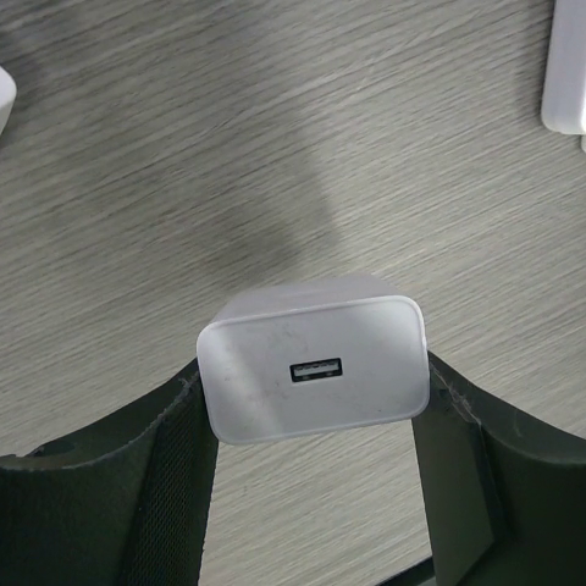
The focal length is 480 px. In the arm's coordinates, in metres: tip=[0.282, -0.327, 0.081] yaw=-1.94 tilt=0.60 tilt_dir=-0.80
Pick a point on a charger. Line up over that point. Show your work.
Charger: at (316, 357)
Spot straight below the gripper: (322, 354)
Error right in the image ≈ -0.011 m
Error up in the image ≈ 0.017 m
Image right, in the arm's axes = (cos(yaw), sin(yaw)) = (cos(-1.94), sin(-1.94)) = (-0.361, -0.933)
Image up, in the arm's axes = (-sin(yaw), cos(yaw)) = (0.933, -0.361)
Move = error right × image right + error up × image up = -0.011 × (-0.361, -0.933) + 0.017 × (0.933, -0.361) = (0.020, 0.004) m
Target = tip + move = (0.282, -0.327) + (0.020, 0.004) = (0.302, -0.323) m
Distance to move = √(0.020² + 0.004²) = 0.02040 m
Lined up before the move (within 0.02 m)? 0.02040 ≥ 0.02, so no
